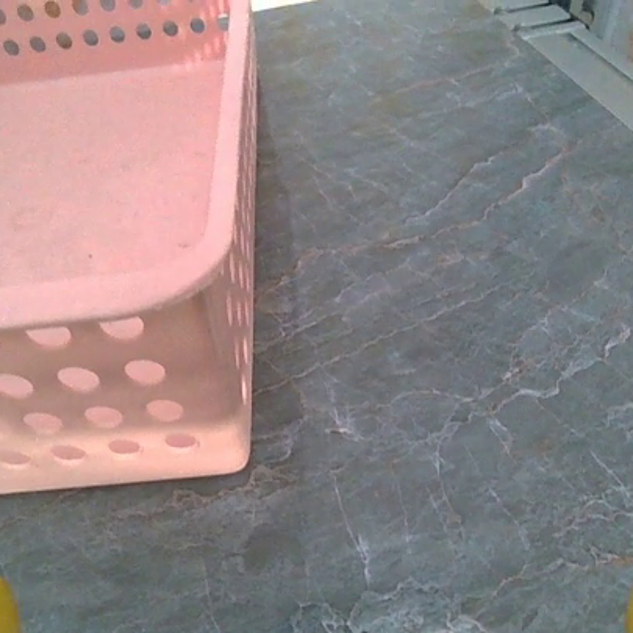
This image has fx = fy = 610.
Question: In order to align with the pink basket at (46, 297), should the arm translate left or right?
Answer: Confirmed: left.

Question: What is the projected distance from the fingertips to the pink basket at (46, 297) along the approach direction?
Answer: Roughly 3.0 cm ahead of the tips.

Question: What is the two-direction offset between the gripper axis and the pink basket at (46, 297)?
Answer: It's 4.7 cm to the left and 3.8 cm up.

